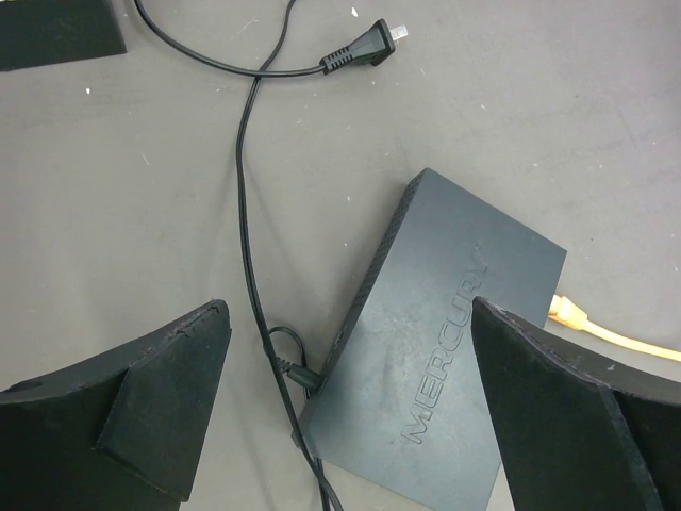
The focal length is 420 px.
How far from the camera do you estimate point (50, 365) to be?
191 millimetres

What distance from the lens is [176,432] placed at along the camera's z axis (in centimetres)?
10.6

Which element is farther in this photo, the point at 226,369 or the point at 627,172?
the point at 627,172

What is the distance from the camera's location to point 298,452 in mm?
209

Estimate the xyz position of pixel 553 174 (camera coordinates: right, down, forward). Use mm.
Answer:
(142, -56, 282)

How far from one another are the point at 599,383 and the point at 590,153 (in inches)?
10.66

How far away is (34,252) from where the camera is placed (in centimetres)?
19.9

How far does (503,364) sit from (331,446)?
4.14 inches

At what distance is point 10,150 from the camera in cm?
20.6

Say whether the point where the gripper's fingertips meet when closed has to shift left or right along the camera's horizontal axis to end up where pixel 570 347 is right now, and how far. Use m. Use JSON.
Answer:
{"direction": "right", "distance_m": 0.052}

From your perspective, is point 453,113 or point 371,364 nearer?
point 371,364

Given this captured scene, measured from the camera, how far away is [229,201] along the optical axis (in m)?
0.226

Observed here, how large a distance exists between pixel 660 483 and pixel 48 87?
28.3cm

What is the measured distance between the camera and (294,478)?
20.6 centimetres

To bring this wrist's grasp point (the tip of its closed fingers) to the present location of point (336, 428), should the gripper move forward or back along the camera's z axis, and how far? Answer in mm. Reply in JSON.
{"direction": "forward", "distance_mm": 41}

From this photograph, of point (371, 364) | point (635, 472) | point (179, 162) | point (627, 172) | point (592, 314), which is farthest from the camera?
point (627, 172)

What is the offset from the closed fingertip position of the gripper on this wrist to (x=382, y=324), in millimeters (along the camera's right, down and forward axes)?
(17, 14, 56)

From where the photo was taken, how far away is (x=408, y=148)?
0.259m

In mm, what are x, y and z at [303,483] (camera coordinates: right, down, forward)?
(-21, 114, 207)

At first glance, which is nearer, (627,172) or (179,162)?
(179,162)

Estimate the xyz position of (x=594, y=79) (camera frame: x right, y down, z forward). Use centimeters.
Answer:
(18.6, -13.3, 30.9)

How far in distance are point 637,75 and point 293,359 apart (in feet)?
1.105

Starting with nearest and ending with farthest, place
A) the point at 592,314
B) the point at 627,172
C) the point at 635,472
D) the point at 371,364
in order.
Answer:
the point at 635,472, the point at 371,364, the point at 592,314, the point at 627,172

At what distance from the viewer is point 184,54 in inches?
9.33

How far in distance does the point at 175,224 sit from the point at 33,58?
0.362 feet

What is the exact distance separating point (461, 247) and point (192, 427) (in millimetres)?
160

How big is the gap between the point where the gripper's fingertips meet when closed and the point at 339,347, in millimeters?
62
